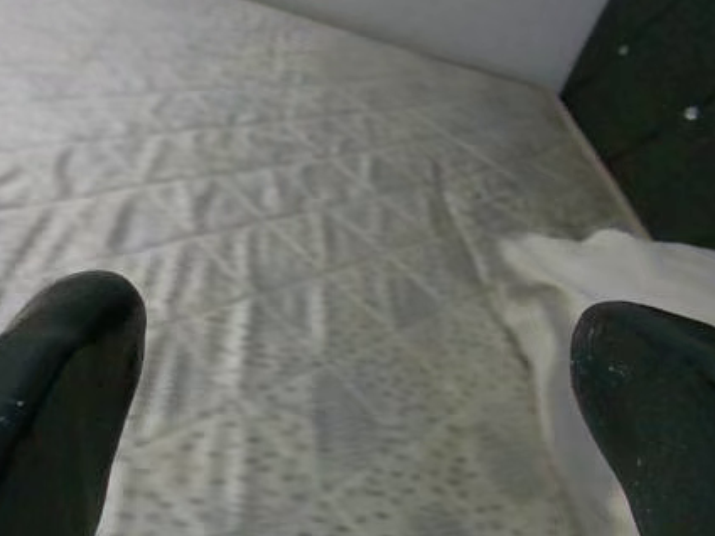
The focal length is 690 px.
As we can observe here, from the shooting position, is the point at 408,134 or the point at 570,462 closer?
the point at 570,462

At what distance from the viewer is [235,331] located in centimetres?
61.8

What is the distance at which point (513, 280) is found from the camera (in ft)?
2.415

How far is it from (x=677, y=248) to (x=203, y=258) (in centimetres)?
49.4

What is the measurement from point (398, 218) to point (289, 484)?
0.437 meters

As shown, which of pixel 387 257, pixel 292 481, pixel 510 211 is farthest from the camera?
pixel 510 211

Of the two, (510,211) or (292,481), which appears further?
(510,211)

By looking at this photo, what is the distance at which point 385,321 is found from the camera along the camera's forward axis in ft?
2.312

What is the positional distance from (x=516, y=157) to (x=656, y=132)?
8.53 inches

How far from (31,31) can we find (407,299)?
65.2cm

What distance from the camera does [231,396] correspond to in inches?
21.94

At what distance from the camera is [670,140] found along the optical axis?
3.537ft

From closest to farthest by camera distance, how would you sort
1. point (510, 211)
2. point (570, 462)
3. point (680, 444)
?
point (680, 444)
point (570, 462)
point (510, 211)

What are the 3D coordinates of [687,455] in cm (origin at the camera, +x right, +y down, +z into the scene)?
(3.6, 2.1, 7.8)

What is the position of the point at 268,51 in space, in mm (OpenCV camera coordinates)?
(-150, -366, 1157)

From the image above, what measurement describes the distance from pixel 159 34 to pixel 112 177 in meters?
0.430

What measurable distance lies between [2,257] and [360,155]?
1.695 feet

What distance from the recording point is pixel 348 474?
1.768ft

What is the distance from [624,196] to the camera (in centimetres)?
115.3

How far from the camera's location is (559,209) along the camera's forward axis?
105.0 centimetres

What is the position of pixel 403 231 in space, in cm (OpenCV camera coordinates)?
(5.6, -4.4, 85.1)

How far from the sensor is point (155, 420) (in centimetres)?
51.4

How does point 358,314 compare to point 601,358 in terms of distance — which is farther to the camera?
point 358,314
